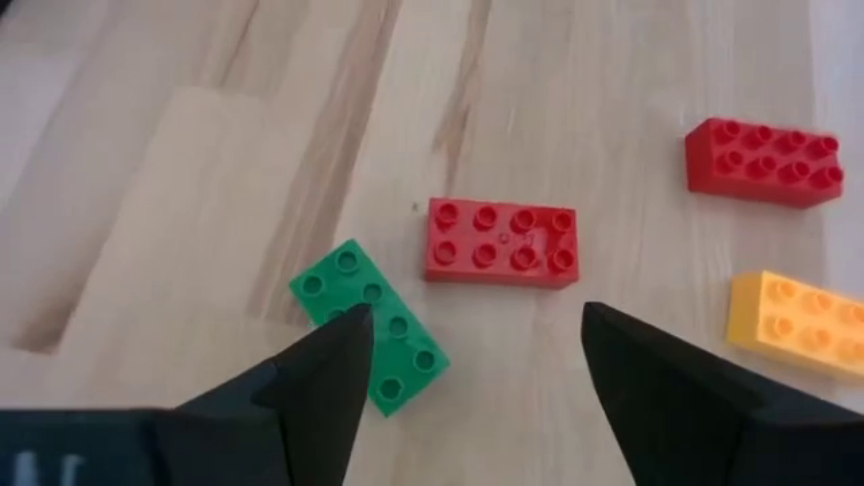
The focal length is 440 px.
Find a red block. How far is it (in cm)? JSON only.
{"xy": [758, 162], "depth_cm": 20.0}
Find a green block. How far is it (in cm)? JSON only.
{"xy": [343, 282], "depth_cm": 17.0}
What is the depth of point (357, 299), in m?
0.168
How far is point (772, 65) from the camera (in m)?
0.244
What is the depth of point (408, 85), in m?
0.222
